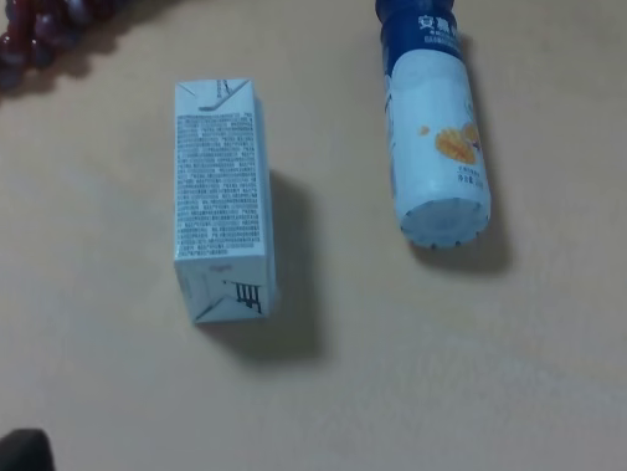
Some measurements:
Point to a white-and-blue cylindrical tube. It may not be in the frame, in which case answer "missing".
[436, 112]
What's the camera depth reading for point [370, 287] (cm)? Roughly is fine.
Roughly 41 centimeters.
